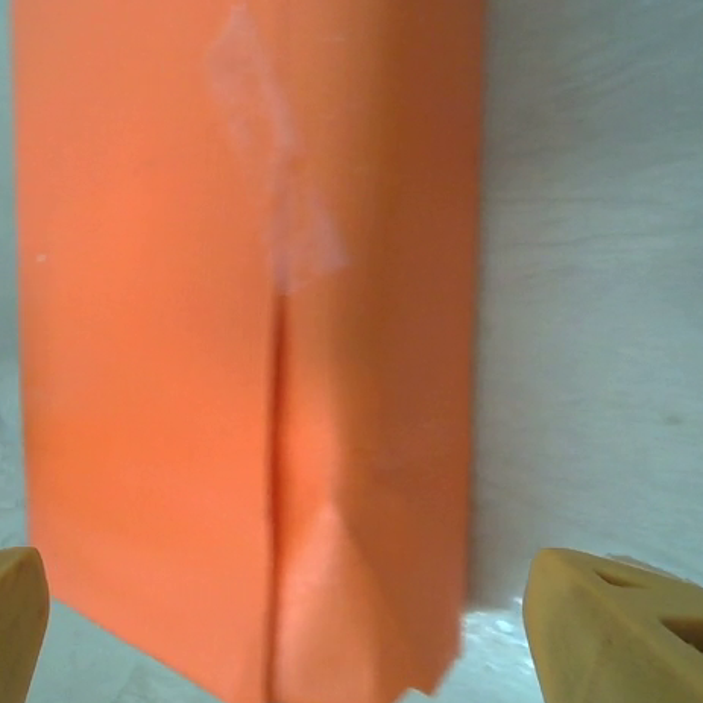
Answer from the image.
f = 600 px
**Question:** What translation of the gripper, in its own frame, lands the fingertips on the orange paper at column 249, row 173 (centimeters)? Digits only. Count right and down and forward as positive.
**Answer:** -0.9, -4.9, +7.4

